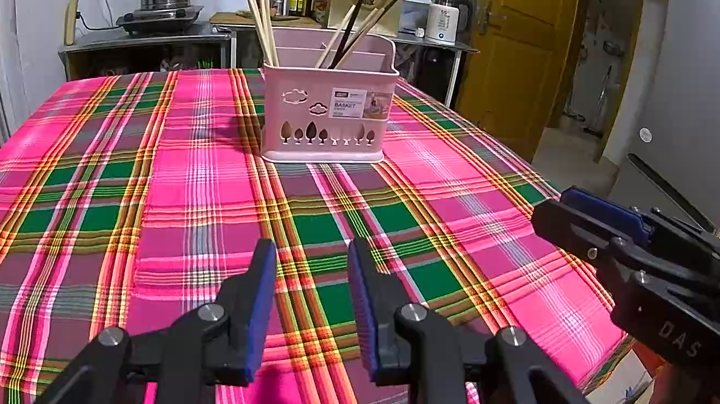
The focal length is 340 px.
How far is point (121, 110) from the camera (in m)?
0.470
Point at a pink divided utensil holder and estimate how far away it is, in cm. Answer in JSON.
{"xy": [322, 115], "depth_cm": 36.1}
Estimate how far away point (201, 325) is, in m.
0.070
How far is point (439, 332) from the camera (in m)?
0.067
